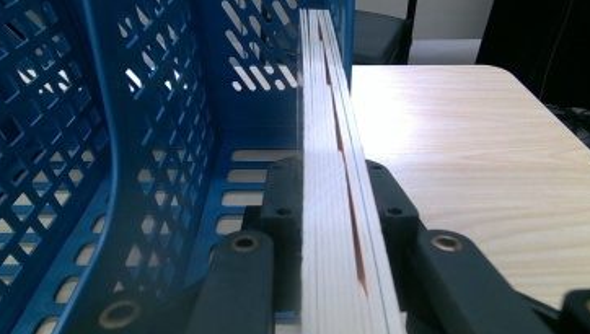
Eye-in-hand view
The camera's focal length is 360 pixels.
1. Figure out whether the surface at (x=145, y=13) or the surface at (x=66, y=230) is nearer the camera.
the surface at (x=145, y=13)
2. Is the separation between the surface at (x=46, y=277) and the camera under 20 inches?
yes
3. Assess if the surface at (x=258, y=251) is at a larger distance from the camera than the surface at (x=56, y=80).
no
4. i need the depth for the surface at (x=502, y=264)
8.4 inches
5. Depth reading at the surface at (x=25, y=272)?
7.5 inches
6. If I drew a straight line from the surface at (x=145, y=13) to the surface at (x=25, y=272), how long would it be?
6.1 inches
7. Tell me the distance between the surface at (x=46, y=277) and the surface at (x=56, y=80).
4.7 inches
